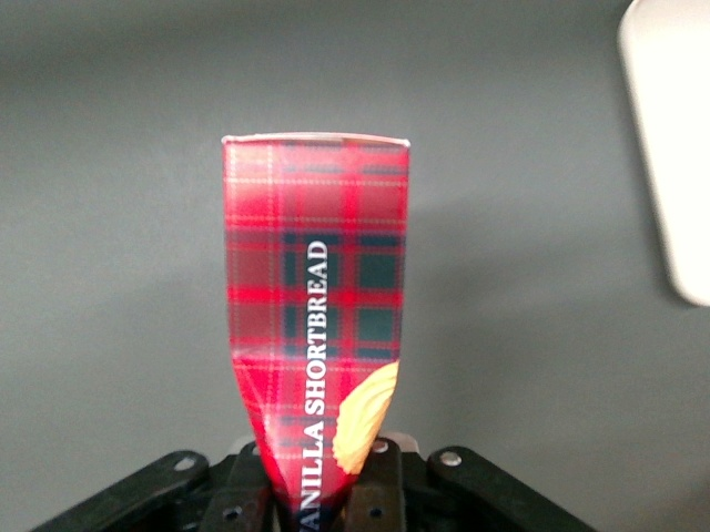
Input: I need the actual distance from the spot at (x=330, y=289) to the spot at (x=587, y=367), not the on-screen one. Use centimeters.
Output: 37.0
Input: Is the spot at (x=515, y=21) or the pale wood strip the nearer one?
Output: No pale wood strip in this image.
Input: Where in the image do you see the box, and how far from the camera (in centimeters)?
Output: (x=321, y=311), 9.3 centimetres
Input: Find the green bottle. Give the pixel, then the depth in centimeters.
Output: Green bottle not found.
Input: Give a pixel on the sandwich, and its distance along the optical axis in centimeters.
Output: Not in this picture.
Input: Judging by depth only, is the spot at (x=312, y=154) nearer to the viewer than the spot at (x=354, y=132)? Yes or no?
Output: Yes.
